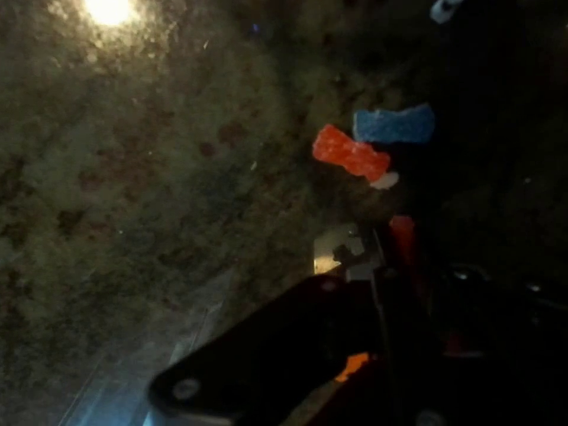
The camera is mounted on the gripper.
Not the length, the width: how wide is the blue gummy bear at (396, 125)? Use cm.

1.2

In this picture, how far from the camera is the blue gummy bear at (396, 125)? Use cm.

15.9

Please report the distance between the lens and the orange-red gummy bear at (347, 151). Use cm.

15.9

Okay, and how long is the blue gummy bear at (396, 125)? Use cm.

3.0

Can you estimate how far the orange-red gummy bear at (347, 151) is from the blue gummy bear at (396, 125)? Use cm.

2.0

